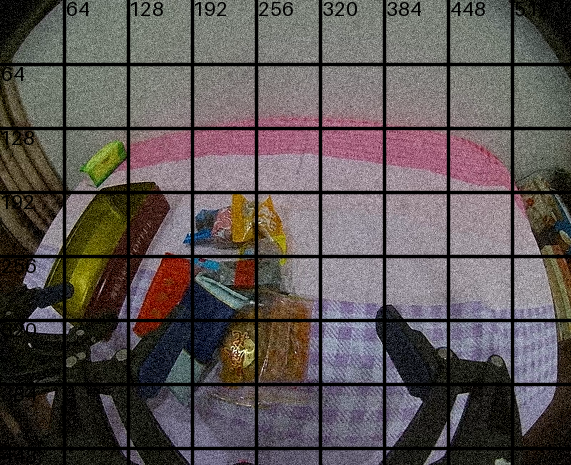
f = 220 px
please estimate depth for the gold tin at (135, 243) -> 24.6 centimetres
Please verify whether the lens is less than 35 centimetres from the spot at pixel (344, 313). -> Yes
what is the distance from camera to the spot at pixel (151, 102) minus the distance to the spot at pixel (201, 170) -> 5.9 centimetres
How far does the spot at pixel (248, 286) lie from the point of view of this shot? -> 19.1 centimetres
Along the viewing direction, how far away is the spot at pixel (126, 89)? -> 37.3 centimetres
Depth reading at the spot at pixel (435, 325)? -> 17.3 centimetres
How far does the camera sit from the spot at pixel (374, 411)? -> 14.0 centimetres
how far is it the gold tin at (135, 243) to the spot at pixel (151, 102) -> 43.8 centimetres
